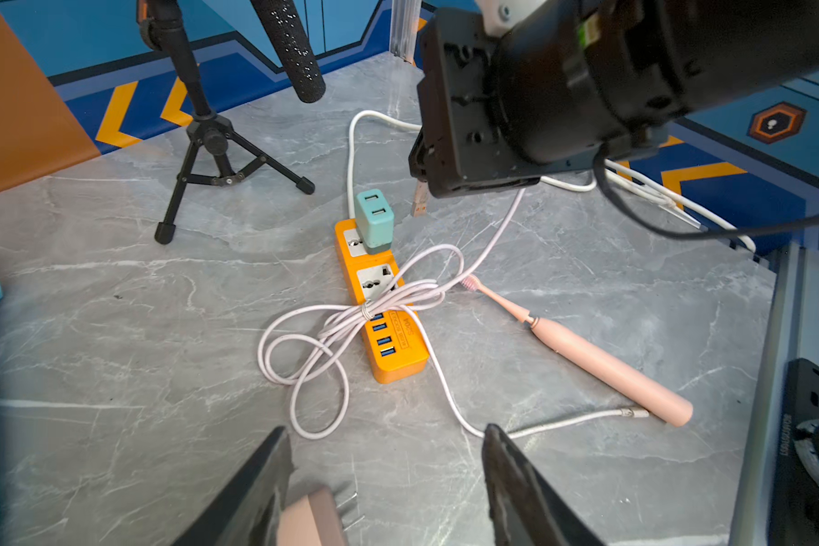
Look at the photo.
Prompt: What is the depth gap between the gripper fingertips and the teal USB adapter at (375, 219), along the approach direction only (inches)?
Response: Close to 7.8 in.

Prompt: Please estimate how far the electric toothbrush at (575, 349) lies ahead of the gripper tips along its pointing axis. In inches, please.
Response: Something like 6.3 in.

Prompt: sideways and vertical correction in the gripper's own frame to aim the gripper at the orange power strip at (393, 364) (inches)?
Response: The sideways and vertical offset from the gripper's axis to the orange power strip at (393, 364) is 0.2 in to the right and 3.6 in down.

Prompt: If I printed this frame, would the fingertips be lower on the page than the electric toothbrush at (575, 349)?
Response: Yes.

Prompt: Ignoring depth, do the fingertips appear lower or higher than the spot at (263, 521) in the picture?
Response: In the picture, the fingertips appear higher than the spot at (263, 521).

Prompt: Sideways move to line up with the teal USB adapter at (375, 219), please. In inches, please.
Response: Around 0.5 in to the left.

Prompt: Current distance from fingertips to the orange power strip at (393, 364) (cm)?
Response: The fingertips are 15.6 cm from the orange power strip at (393, 364).

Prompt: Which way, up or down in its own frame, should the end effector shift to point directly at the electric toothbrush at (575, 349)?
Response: In gripper coordinates, the vertical direction toward the electric toothbrush at (575, 349) is down.

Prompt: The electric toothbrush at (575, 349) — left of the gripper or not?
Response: No.

